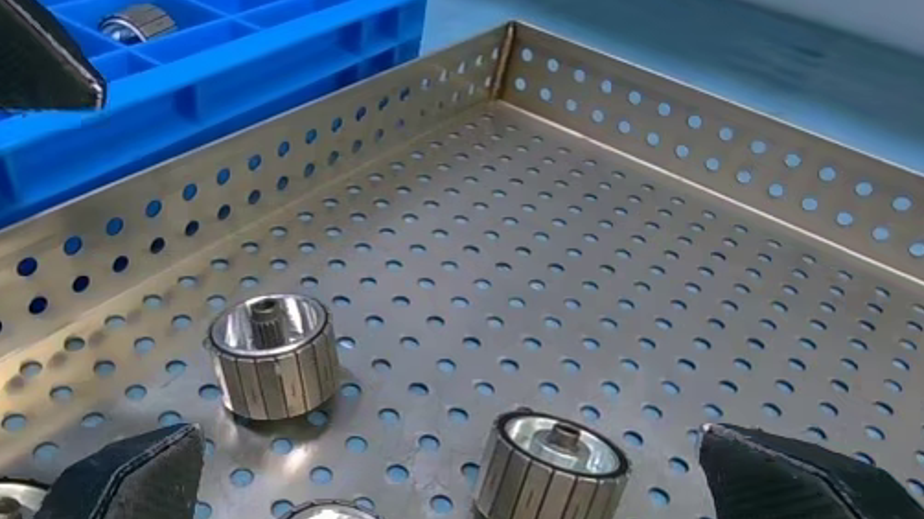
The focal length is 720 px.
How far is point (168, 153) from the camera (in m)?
0.253
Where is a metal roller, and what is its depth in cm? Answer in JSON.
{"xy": [553, 475], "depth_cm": 17.1}
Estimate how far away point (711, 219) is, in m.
0.328
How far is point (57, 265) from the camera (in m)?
0.222
